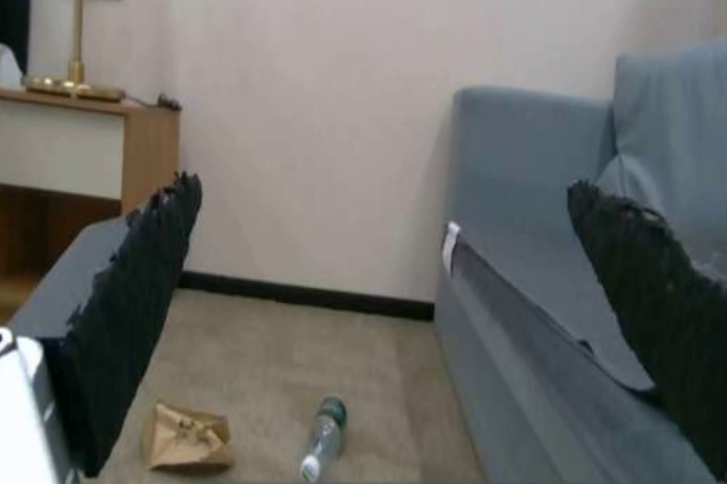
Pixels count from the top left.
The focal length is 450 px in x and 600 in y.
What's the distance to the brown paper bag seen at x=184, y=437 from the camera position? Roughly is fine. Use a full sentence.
The camera sees the brown paper bag seen at x=184, y=437 at a depth of 0.76 meters.
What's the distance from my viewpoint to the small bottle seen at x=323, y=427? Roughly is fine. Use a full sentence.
The z-distance from the camera to the small bottle seen at x=323, y=427 is 0.83 meters.
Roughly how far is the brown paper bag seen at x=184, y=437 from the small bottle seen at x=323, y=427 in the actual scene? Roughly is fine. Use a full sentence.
The 3D distance between the brown paper bag seen at x=184, y=437 and the small bottle seen at x=323, y=427 comes to 0.24 meters.
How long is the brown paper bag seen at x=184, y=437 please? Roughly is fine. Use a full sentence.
The overall length of the brown paper bag seen at x=184, y=437 works out to 0.16 meters.
